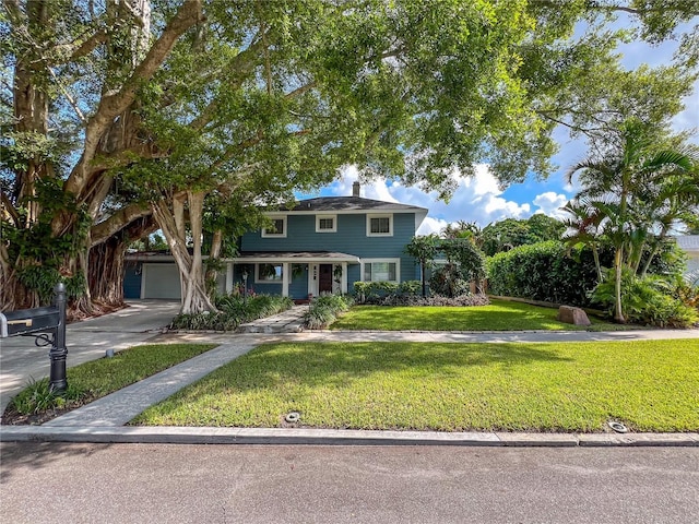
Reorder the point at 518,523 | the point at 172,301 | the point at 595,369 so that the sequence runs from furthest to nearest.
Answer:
the point at 172,301 > the point at 595,369 > the point at 518,523

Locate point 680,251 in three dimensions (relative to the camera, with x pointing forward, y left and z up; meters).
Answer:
(11.05, -10.89, 0.34)

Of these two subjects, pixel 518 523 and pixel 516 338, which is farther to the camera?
pixel 516 338

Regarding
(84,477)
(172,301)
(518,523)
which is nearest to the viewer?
(518,523)

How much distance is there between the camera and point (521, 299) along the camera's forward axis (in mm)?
16734

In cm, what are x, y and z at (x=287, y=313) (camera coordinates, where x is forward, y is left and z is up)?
(1273, 233, -196)

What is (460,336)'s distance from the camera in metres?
8.65

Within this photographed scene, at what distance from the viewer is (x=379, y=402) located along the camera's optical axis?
13.8ft

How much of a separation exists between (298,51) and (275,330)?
6.84 metres

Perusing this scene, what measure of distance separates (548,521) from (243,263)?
58.5 ft

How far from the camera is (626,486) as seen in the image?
107 inches

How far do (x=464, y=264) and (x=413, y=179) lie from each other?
5346mm

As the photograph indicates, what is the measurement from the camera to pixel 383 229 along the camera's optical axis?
18.2 m

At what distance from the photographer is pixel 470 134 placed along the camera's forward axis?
682cm

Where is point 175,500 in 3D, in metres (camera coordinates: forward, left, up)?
(2.56, 1.33, -1.82)

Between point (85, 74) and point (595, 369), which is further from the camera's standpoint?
point (85, 74)

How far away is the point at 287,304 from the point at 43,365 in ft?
28.1

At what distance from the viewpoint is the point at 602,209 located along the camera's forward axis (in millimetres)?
9859

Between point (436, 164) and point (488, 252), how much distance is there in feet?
70.4

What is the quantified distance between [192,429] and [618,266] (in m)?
11.6

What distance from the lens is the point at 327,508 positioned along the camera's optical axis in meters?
2.47

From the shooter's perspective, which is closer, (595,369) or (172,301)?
(595,369)

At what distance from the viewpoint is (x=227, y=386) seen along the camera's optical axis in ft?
15.8
